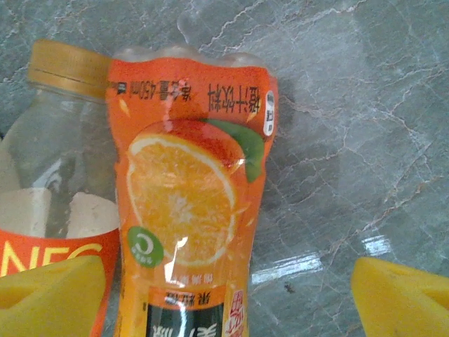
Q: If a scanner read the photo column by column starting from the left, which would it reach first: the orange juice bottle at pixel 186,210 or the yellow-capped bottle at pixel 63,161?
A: the yellow-capped bottle
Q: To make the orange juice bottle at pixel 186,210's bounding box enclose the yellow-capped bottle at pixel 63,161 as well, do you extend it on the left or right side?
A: left
